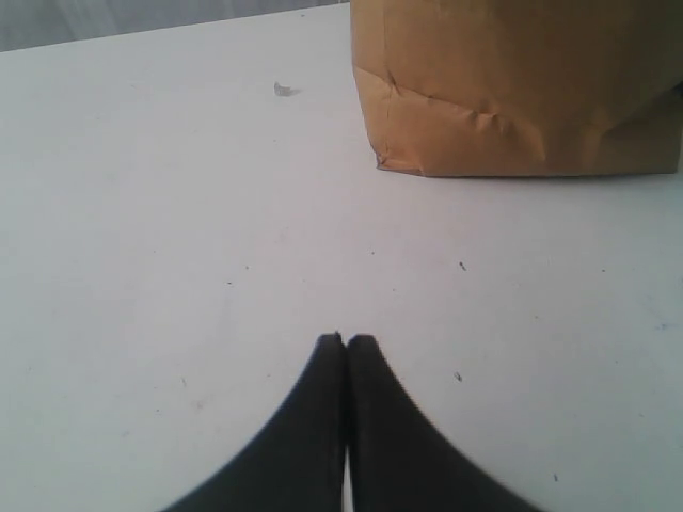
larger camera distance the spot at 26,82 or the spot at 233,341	The spot at 26,82
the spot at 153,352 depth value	25.8cm
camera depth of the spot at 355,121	41.9cm
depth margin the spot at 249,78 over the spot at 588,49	23.6cm
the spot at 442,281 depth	27.7cm
